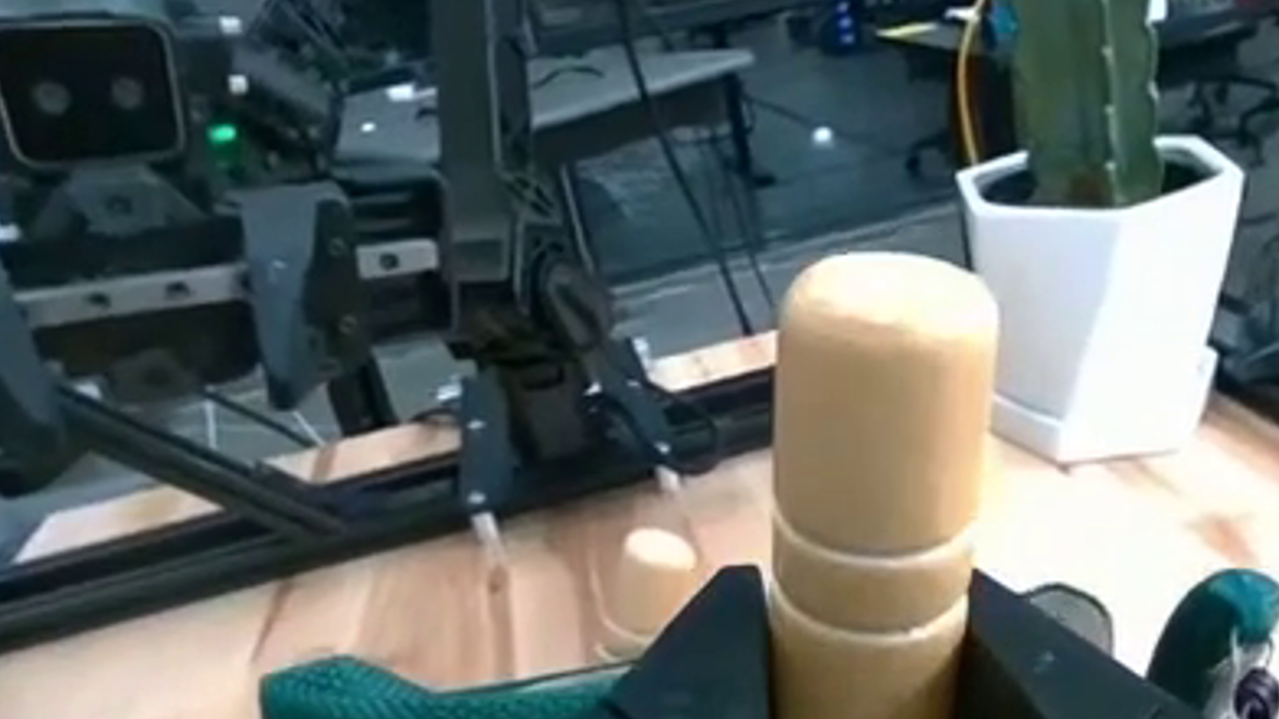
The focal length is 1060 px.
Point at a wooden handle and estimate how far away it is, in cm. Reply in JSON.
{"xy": [891, 315], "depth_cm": 7.8}
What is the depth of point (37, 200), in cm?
28.9
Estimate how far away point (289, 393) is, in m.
0.265
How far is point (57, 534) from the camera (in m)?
0.679
